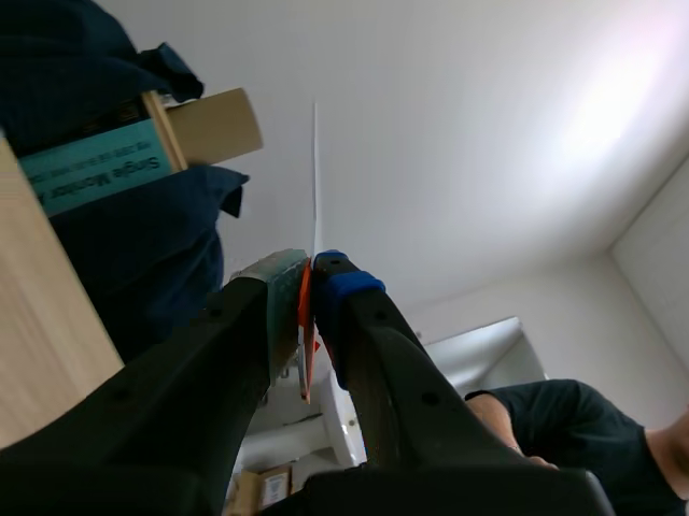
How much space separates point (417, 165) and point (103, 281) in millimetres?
1033

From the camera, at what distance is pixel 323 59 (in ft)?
3.082

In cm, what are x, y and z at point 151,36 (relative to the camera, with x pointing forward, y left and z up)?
(81.0, 39.0, 42.9)

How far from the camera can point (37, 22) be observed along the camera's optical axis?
16.87 inches

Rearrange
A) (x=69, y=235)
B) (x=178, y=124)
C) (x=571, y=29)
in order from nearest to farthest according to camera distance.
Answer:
(x=69, y=235)
(x=178, y=124)
(x=571, y=29)

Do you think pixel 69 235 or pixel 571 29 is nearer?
pixel 69 235

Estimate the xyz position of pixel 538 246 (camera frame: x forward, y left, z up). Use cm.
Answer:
(210.6, -94.3, 4.5)

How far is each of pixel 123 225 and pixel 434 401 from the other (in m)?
0.467

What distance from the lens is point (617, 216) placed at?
2028 millimetres

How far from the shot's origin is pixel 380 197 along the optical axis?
56.24 inches

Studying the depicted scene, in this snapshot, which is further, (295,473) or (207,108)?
(295,473)

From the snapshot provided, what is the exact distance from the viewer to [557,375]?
7.445 feet

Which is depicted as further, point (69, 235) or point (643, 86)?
point (643, 86)

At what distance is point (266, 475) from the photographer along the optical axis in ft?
6.729

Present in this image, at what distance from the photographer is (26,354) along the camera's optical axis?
0.324 metres

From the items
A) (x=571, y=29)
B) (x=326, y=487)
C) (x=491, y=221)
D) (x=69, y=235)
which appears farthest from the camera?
(x=491, y=221)

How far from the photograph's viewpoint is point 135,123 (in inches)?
17.96

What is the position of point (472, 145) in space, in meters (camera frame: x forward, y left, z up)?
(1.310, -0.377, 0.344)

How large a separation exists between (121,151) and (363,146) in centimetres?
82.0

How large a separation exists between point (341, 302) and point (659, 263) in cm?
250.6

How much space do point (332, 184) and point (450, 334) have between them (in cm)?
145.9

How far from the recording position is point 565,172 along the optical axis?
61.63 inches

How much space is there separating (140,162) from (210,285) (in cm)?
20.9
